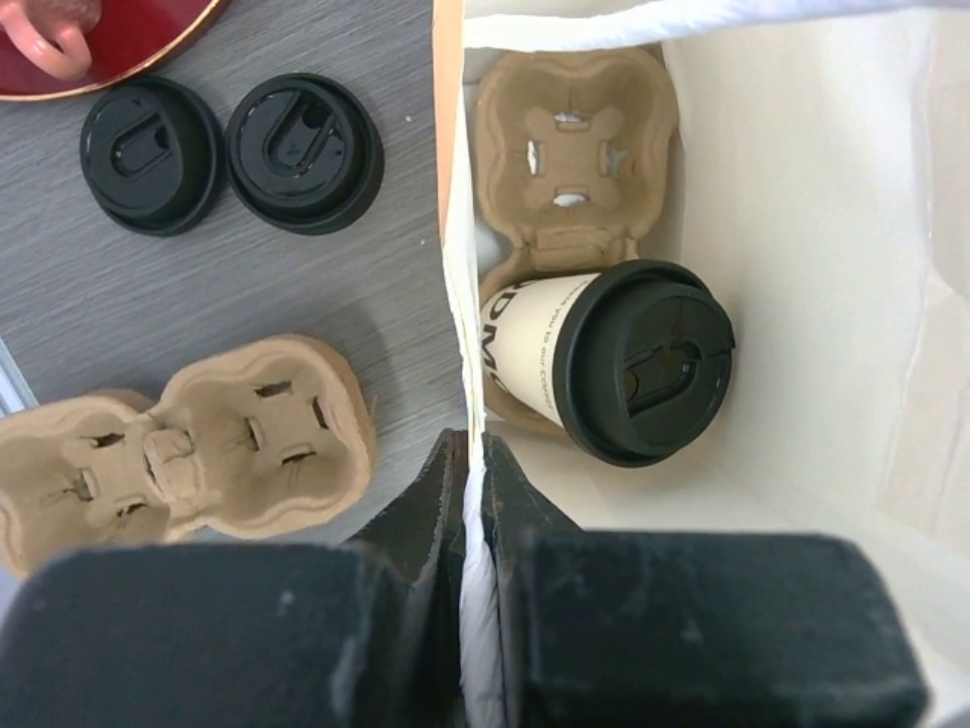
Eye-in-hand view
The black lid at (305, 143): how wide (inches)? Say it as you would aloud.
three inches
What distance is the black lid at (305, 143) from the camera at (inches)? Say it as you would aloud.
thirteen inches
